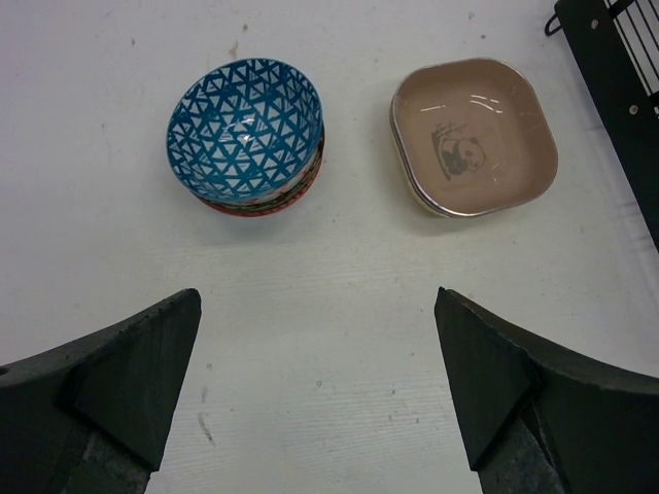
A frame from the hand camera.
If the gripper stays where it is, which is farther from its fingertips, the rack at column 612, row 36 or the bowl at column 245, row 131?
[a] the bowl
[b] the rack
[b]

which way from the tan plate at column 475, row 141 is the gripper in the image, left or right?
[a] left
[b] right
[a]

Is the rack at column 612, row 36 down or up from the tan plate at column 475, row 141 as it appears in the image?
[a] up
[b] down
[a]

